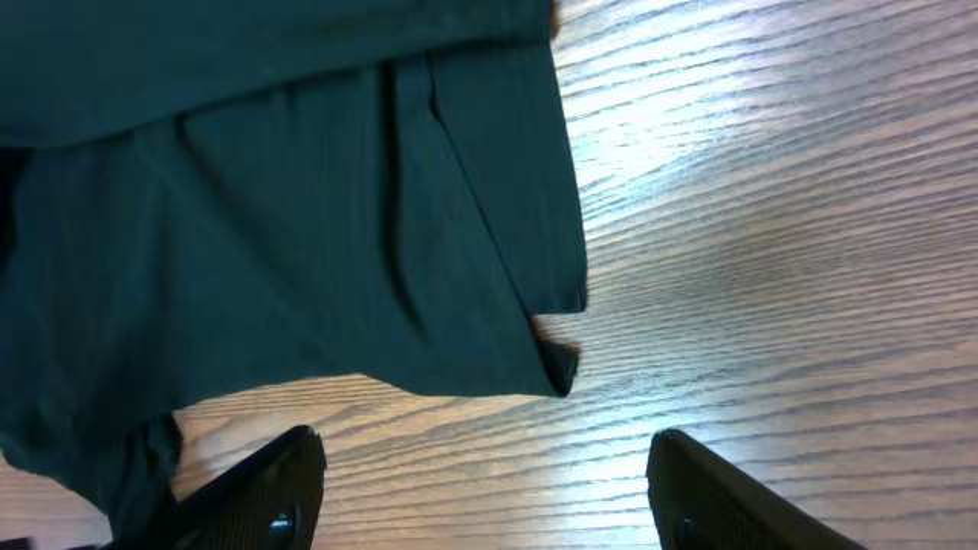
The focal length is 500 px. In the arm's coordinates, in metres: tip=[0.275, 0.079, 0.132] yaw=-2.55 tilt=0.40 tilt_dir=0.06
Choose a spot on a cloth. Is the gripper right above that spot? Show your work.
Cloth: pixel (294, 216)
Where the gripper would land: (593, 283)
Error right in the picture ≈ -0.161 m
Error up in the picture ≈ 0.024 m
Picture right, in the arm's axes = (cos(yaw), sin(yaw)) = (cos(-2.55), sin(-2.55)) = (-0.830, -0.558)
Picture up, in the arm's axes = (-sin(yaw), cos(yaw)) = (0.558, -0.830)
Move = error right × picture right + error up × picture up = -0.161 × (-0.830, -0.558) + 0.024 × (0.558, -0.830) = (0.147, 0.070) m
New position = tip + move = (0.275, 0.079) + (0.147, 0.070) = (0.422, 0.149) m
Distance to move = √(0.147² + 0.070²) = 0.163 m
Lined up (within 0.02 m)? 0.163 ≥ 0.02, so no
